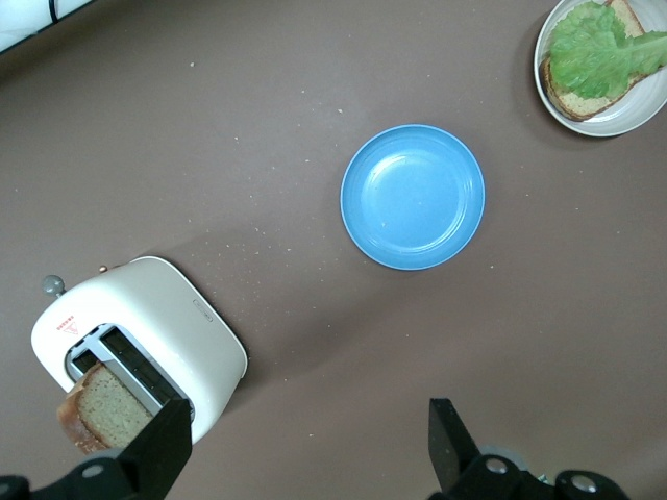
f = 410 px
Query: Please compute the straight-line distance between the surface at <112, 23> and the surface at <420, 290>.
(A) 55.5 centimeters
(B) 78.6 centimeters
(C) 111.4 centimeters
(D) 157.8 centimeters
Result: A
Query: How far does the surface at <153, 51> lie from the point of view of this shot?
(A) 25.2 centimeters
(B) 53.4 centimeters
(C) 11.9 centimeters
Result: B
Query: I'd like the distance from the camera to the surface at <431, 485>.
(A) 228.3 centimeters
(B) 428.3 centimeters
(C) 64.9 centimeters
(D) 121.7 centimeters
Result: C
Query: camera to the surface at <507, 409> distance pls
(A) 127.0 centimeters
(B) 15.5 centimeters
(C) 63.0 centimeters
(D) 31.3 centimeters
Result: C
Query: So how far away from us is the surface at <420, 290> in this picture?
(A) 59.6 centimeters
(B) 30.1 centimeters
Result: A
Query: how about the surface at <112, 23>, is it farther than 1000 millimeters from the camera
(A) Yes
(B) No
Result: B
